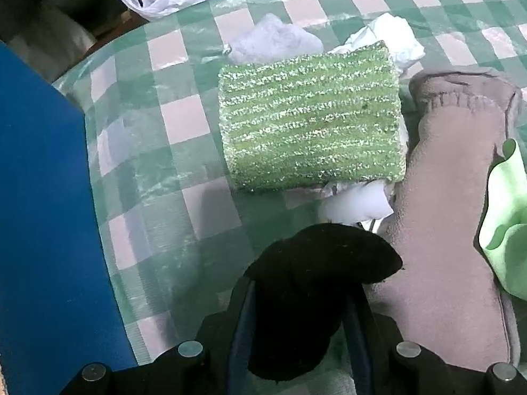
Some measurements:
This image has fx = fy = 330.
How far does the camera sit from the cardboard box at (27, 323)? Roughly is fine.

about 97 millimeters

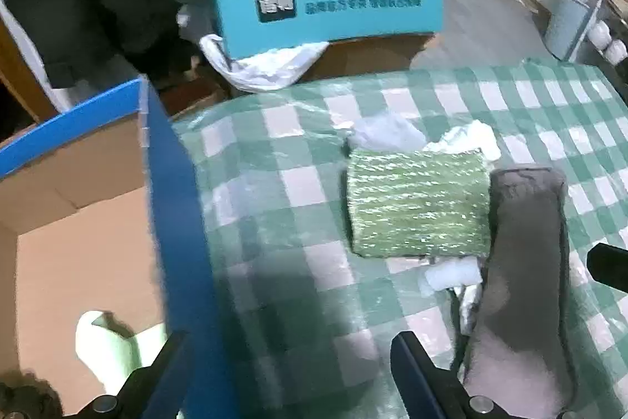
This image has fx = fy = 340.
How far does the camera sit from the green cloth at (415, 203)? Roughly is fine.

about 222 millimeters

